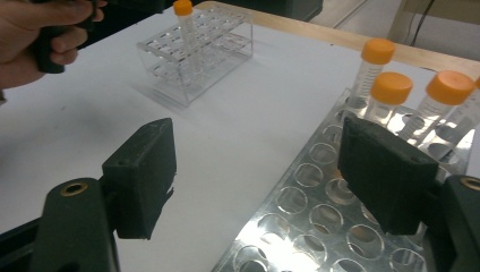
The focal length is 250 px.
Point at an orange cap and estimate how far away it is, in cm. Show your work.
Location: (378, 48)
Opposite edges: (363, 46), (392, 56)
Apparent size = √((392 - 363)² + (56 - 46)²) = 31 px
Physical size ≈ 2.1 cm
Depth = focal length · physical size / apparent size = 250 · 2.1 / 31 = 16.9 cm
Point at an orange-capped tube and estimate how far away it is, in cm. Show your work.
Location: (392, 86)
Opposite edges: (372, 90), (400, 105)
Apparent size = √((400 - 372)² + (105 - 90)²) = 32 px
Physical size ≈ 1.8 cm
Depth = focal length · physical size / apparent size = 250 · 1.8 / 32 = 14.1 cm
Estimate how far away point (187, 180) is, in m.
0.26
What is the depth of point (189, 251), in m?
0.21
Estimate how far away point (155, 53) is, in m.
0.31
